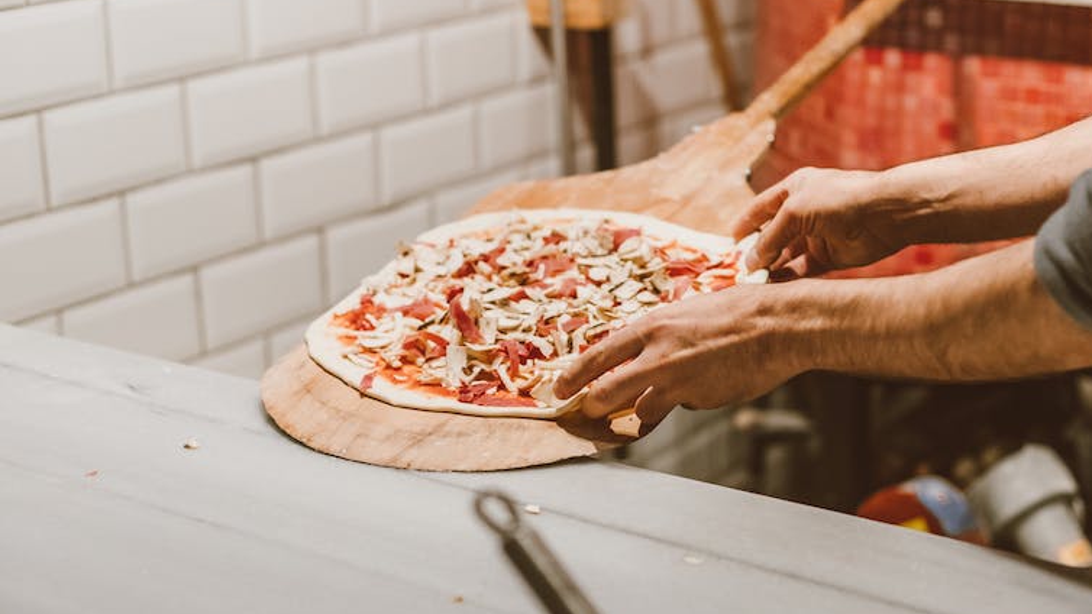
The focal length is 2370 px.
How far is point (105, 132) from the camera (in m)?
1.754
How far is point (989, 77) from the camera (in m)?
2.100
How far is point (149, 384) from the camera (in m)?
1.509
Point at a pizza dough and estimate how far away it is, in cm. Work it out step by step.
Pixel: (510, 304)
Edge pixels: (319, 361), (753, 235)
Apparent size = √((753 - 319)² + (361 - 235)²) = 452 px
Real size ≈ 30.4 cm
Depth = focal length · real size / apparent size = 2370 · 30.4 / 452 = 159.4 cm
